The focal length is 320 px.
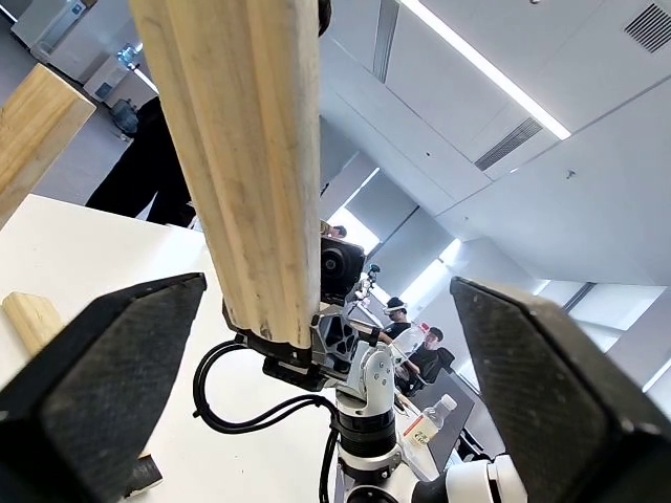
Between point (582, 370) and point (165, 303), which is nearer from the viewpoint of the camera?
point (582, 370)

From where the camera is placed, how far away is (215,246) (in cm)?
14.2

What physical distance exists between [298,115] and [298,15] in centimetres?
2.2

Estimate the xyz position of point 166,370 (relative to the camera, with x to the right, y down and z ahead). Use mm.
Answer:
(-40, 25, 76)

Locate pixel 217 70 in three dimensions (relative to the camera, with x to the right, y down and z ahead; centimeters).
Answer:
(-3.0, -5.1, 8.2)

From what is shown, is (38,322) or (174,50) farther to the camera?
(38,322)

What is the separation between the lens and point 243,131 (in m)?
0.09

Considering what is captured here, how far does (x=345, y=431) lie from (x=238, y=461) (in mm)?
179

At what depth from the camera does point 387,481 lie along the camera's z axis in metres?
0.31

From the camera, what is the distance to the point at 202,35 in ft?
0.25

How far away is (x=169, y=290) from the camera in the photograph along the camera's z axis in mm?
78

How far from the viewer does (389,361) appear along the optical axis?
317mm

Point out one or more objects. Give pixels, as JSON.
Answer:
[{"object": "bottle", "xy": [425, 422]}]

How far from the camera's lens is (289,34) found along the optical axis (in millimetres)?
74

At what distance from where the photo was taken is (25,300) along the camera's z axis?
33.1cm

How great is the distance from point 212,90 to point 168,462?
37.3 cm

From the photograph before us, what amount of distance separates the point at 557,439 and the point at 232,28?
106 millimetres

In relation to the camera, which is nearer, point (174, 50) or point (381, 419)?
point (174, 50)
